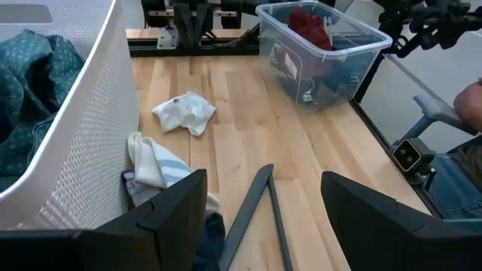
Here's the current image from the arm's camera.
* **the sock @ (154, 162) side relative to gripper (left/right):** left
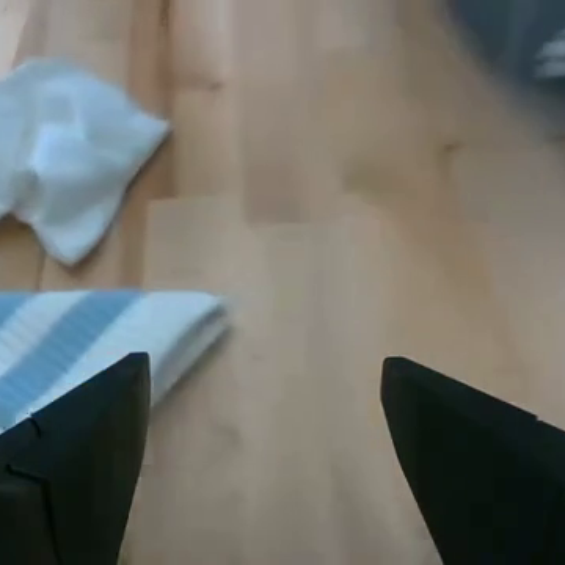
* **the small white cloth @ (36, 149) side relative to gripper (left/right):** left
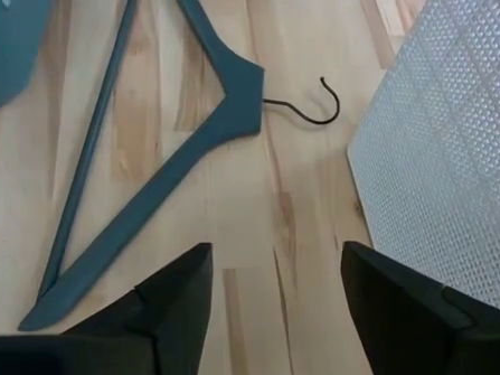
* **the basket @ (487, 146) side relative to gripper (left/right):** right
